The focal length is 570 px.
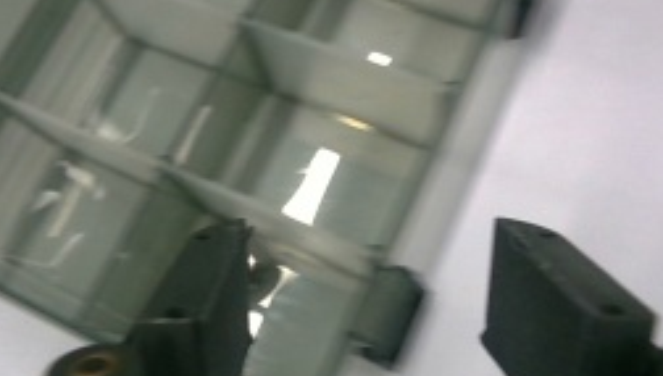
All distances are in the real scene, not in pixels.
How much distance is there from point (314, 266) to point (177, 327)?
0.374ft

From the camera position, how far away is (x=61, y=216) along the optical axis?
197 millimetres

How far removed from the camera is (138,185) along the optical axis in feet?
0.647

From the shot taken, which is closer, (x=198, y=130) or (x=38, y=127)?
(x=198, y=130)

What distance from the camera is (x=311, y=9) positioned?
0.210 metres

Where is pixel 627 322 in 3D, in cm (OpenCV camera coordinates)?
(3.6, 1.6, 6.8)

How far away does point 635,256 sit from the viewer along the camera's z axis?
0.173m

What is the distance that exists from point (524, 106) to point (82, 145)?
14.4 cm

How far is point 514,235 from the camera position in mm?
94

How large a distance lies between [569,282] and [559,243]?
0.045 ft

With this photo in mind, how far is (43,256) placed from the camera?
0.634ft

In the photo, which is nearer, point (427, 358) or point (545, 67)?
point (427, 358)

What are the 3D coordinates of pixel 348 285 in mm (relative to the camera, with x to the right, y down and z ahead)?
(5, 31, 179)

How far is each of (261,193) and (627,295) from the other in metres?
0.133

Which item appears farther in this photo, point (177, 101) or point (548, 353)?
point (177, 101)

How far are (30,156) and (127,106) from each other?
1.55 inches

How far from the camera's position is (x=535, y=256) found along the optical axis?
8.6cm

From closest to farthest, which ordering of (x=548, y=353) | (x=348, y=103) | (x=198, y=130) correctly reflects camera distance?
(x=548, y=353) → (x=198, y=130) → (x=348, y=103)

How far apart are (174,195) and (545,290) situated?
11.5 cm

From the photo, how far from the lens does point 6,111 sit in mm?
177

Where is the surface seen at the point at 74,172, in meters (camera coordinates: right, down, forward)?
(-0.091, -0.005, 0.202)

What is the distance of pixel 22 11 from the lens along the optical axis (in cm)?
22.8

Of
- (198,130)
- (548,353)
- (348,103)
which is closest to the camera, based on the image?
(548,353)
